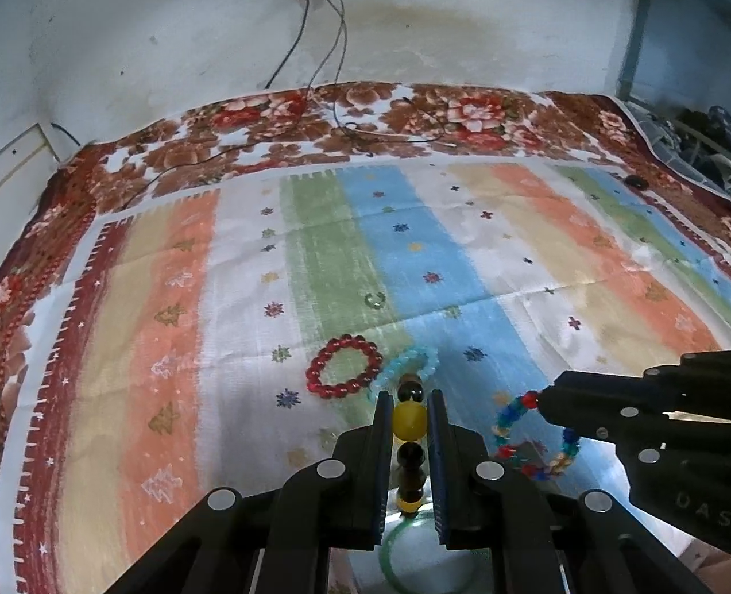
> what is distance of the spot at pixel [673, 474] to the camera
5.8 cm
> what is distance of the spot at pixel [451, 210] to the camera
54.4 cm
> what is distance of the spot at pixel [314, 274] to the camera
43.5 cm
